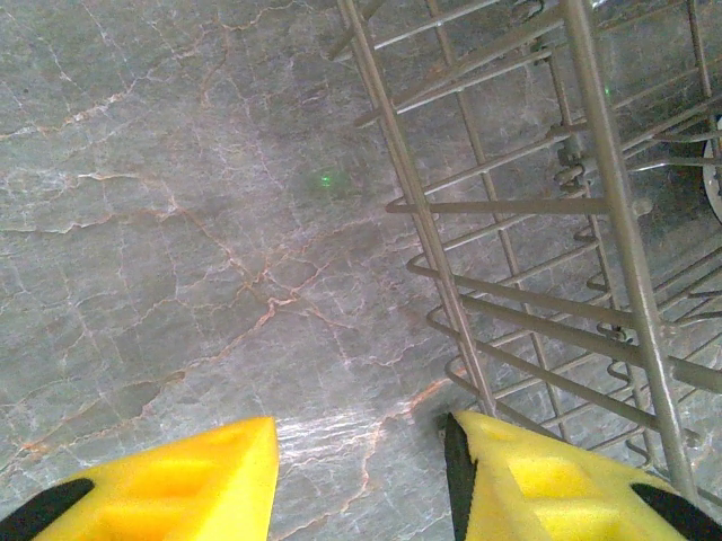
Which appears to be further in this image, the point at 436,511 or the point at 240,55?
the point at 436,511

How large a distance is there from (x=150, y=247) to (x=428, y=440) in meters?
0.189

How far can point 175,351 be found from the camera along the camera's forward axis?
0.704 ft

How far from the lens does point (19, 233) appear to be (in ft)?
0.619

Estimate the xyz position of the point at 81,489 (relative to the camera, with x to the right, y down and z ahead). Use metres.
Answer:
(-0.040, 0.032, 0.063)

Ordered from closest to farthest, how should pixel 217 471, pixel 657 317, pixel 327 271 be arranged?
pixel 217 471 < pixel 657 317 < pixel 327 271

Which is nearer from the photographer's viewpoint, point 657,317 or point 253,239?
point 657,317

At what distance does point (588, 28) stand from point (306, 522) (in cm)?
25.8

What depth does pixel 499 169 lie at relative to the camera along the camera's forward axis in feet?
0.869

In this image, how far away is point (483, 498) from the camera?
0.214 feet

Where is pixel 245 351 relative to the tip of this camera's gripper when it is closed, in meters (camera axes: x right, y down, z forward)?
(-0.057, 0.006, 0.132)

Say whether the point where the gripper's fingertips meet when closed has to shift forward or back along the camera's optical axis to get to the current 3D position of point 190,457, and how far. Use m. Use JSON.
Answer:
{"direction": "back", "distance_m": 0.021}

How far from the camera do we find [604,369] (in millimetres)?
308

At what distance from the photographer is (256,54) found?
0.698ft

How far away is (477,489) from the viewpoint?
0.068m

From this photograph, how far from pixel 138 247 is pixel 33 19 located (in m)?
0.101

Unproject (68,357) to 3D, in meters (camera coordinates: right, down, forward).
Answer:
(-0.130, 0.039, 0.200)

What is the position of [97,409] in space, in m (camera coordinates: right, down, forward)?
(-0.120, 0.065, 0.205)

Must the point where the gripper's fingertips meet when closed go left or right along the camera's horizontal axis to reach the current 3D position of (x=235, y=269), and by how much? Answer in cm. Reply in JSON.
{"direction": "left", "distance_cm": 6.1}

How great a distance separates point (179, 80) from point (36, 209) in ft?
0.277

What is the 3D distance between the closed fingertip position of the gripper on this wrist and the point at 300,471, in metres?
0.169

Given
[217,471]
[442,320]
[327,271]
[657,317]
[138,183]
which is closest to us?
[217,471]

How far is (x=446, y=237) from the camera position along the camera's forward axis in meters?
0.258

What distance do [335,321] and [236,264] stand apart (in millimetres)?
61

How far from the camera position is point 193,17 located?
202 millimetres

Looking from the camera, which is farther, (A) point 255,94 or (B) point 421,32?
(B) point 421,32

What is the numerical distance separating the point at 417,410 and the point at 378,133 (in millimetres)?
160
